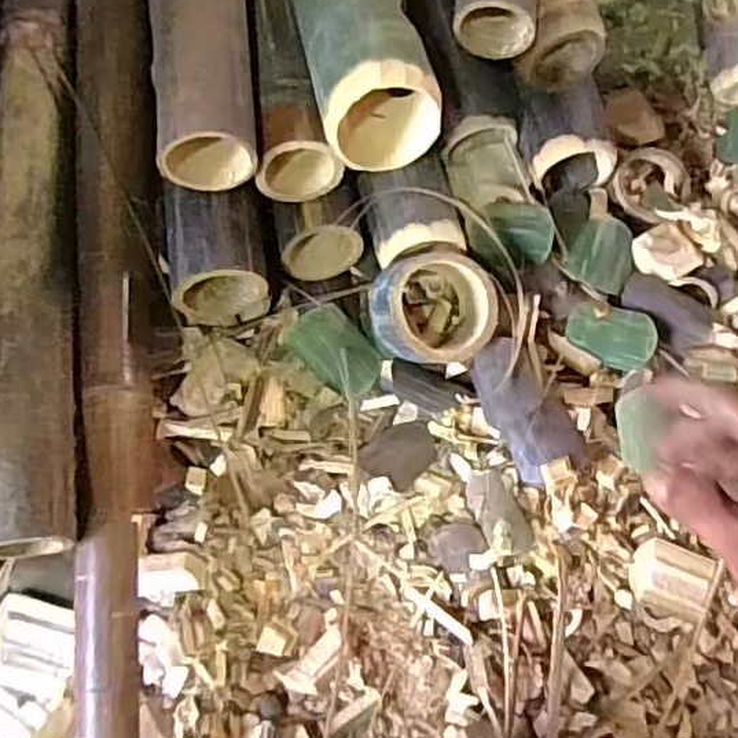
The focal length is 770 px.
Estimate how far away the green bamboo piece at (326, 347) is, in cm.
52.3
